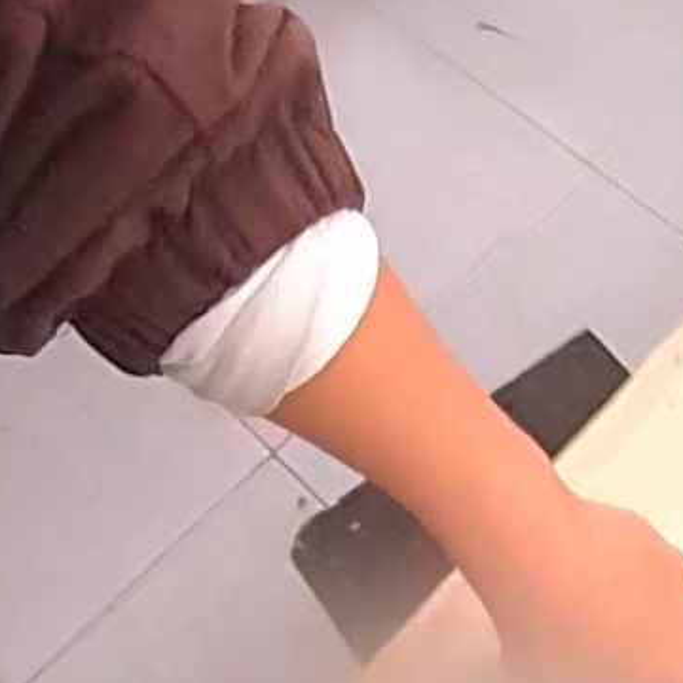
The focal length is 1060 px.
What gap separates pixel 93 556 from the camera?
3.990ft

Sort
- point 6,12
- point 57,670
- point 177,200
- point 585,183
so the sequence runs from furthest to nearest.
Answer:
point 585,183
point 57,670
point 177,200
point 6,12

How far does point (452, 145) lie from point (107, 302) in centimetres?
120.8

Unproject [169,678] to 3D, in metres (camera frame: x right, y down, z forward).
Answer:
(-0.179, 0.352, 1.185)

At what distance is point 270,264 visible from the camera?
25.5cm

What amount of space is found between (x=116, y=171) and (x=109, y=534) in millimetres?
1044

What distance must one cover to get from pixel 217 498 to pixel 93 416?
6.49 inches

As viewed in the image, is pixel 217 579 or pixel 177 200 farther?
pixel 217 579

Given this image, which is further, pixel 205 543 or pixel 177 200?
pixel 205 543

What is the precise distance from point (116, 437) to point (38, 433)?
0.084 m

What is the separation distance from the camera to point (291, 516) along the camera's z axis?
122.8 cm

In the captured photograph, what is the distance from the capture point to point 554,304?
4.374 ft

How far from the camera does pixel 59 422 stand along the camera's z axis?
1.222m

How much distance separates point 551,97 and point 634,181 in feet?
0.599

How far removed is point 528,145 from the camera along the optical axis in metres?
1.415

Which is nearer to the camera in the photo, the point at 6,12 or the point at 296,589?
the point at 6,12

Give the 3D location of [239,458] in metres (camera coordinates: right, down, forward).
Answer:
(-0.113, 0.129, 1.231)

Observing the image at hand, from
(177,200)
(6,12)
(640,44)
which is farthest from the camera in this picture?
(640,44)

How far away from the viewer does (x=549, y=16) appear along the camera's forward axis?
156.5 centimetres

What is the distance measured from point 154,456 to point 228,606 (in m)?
0.183

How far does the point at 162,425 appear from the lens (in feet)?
4.034

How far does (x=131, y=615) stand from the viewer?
1.204 metres

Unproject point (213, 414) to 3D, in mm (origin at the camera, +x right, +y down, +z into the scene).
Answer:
(-143, 80, 1227)
